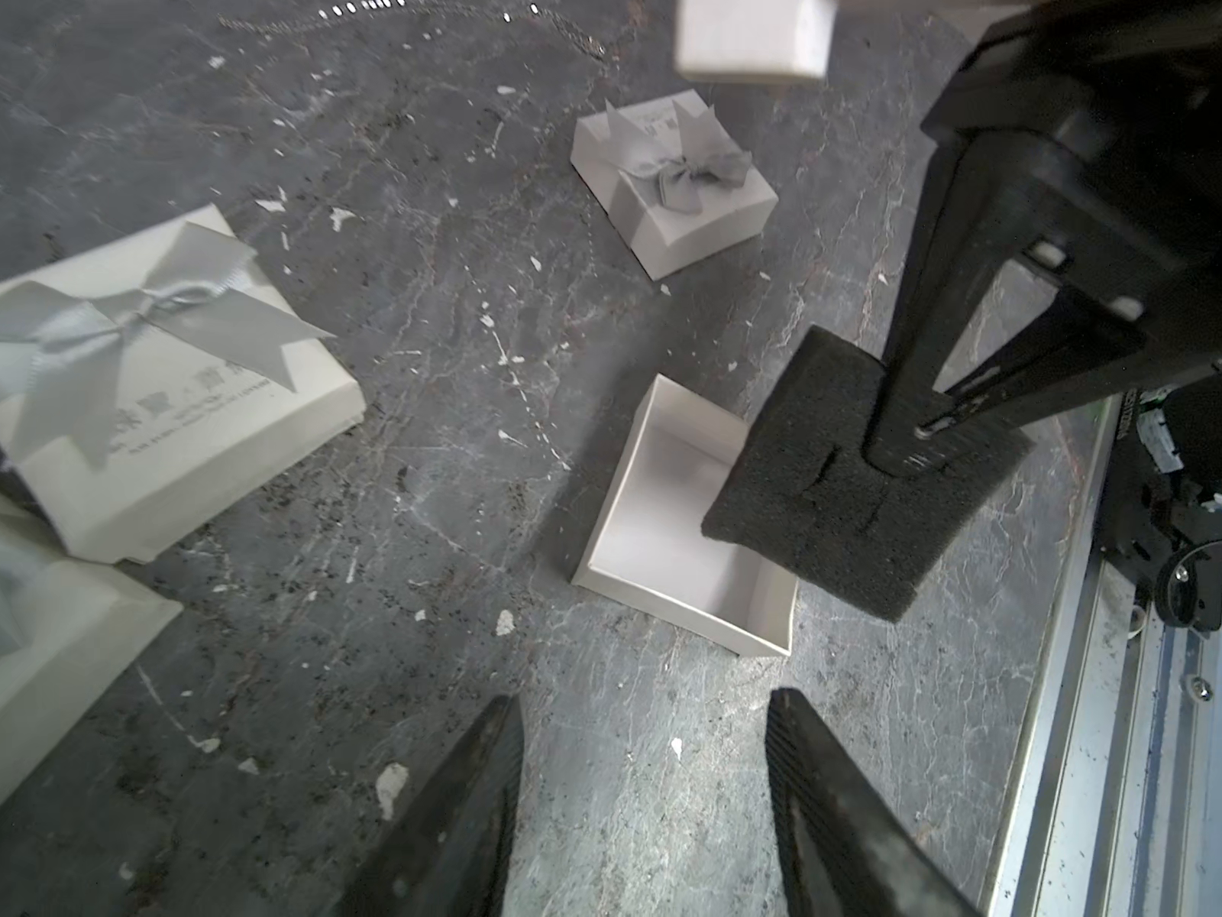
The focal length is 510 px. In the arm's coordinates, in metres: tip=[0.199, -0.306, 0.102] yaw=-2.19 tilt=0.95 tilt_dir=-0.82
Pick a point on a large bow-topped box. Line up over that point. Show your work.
Large bow-topped box: pixel (152, 381)
Going straight down, the gripper lands at: (575, 716)
Gap right in the picture: about -0.126 m
Gap up in the picture: about 0.078 m
Picture right, in the arm's axes = (cos(yaw), sin(yaw)) = (cos(-2.19), sin(-2.19)) = (-0.580, -0.814)
Picture up, in the arm's axes = (-sin(yaw), cos(yaw)) = (0.814, -0.580)
Move = gap right * picture right + gap up * picture up = -0.126 * (-0.580, -0.814) + 0.078 * (0.814, -0.580) = (0.137, 0.057) m
Target = tip + move = (0.199, -0.306) + (0.137, 0.057) = (0.336, -0.249) m
Length of the move = sqrt(0.137^2 + 0.057^2) = 0.148 m
Already lined up (within 0.02 m)? 0.148 >= 0.02, so no
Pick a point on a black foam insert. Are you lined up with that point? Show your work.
Black foam insert: pixel (825, 515)
Going straight down, the gripper lands at: (575, 716)
Gap right in the picture: about 0.060 m
Gap up in the picture: about 0.050 m
Picture right, in the arm's axes = (cos(yaw), sin(yaw)) = (cos(-2.19), sin(-2.19)) = (-0.580, -0.814)
Picture up, in the arm's axes = (-sin(yaw), cos(yaw)) = (0.814, -0.580)
Move = gap right * picture right + gap up * picture up = 0.060 * (-0.580, -0.814) + 0.050 * (0.814, -0.580) = (0.006, -0.078) m
Target = tip + move = (0.199, -0.306) + (0.006, -0.078) = (0.205, -0.384) m
Length of the move = sqrt(0.006^2 + (-0.078)^2) = 0.078 m
Lined up (within 0.02 m)? 0.078 >= 0.02, so no
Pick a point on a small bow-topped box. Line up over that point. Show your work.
Small bow-topped box: pixel (674, 183)
Going straight down, the gripper lands at: (575, 716)
Gap right in the picture: about 0.029 m
Gap up in the picture: about 0.206 m
Picture right, in the arm's axes = (cos(yaw), sin(yaw)) = (cos(-2.19), sin(-2.19)) = (-0.580, -0.814)
Picture up, in the arm's axes = (-sin(yaw), cos(yaw)) = (0.814, -0.580)
Move = gap right * picture right + gap up * picture up = 0.029 * (-0.580, -0.814) + 0.206 * (0.814, -0.580) = (0.151, -0.143) m
Target = tip + move = (0.199, -0.306) + (0.151, -0.143) = (0.350, -0.449) m
Length of the move = sqrt(0.151^2 + (-0.143)^2) = 0.208 m
Already lined up (within 0.02 m)? 0.208 >= 0.02, so no
